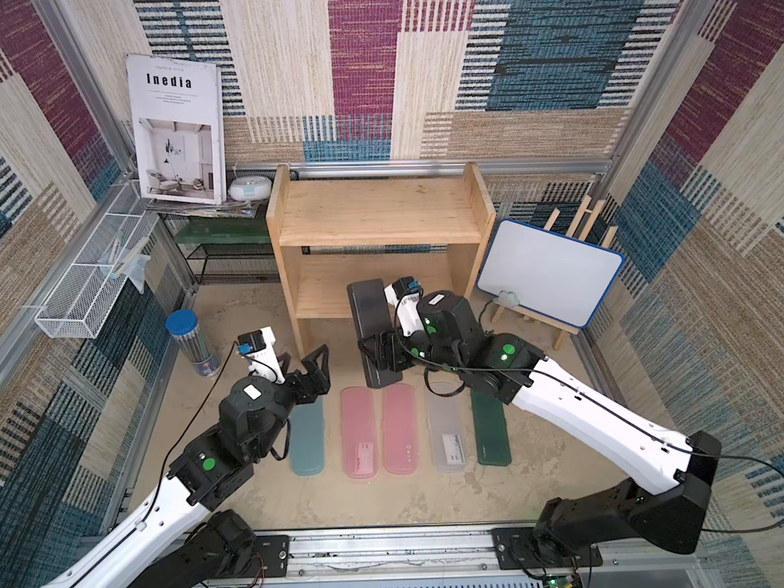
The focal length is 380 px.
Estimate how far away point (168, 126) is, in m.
0.786
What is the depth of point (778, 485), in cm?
61.5
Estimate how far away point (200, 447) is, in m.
0.508
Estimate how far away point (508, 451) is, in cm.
86.5
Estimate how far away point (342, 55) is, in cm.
77.8
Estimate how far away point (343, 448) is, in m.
0.883
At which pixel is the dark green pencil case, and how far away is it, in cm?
(493, 447), 86.2 cm
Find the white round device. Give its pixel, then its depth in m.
(248, 188), 0.876 m
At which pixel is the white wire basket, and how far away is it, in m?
(81, 303), 0.720 m
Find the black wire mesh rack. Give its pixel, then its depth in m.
(209, 263), 1.200 m
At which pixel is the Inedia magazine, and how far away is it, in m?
(179, 102), 0.772 m
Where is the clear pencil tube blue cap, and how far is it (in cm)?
(182, 325), 86.6 cm
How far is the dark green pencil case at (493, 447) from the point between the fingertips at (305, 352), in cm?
49.0
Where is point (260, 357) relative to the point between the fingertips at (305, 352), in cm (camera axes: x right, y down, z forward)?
-5.4, -0.3, -10.7
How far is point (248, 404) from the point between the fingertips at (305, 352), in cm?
21.9
